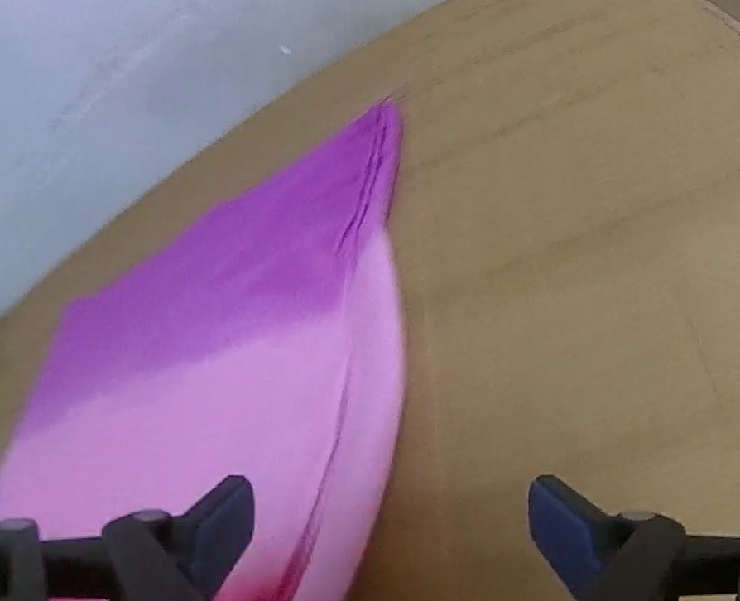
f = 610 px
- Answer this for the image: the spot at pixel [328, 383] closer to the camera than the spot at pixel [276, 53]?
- Yes.
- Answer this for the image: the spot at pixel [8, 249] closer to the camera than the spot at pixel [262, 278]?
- No.
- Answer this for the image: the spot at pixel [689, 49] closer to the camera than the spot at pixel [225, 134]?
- Yes.
